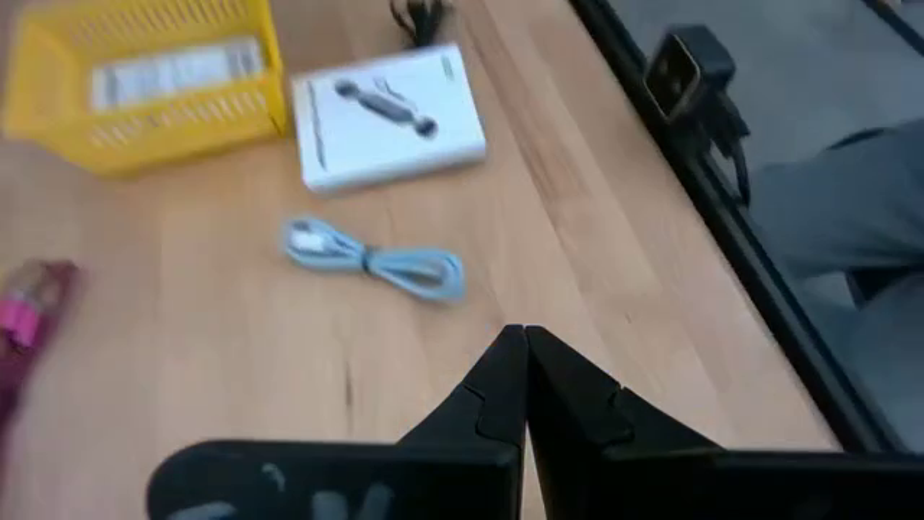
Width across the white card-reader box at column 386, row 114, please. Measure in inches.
4.6 in
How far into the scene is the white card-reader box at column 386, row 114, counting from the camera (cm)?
30.4 cm
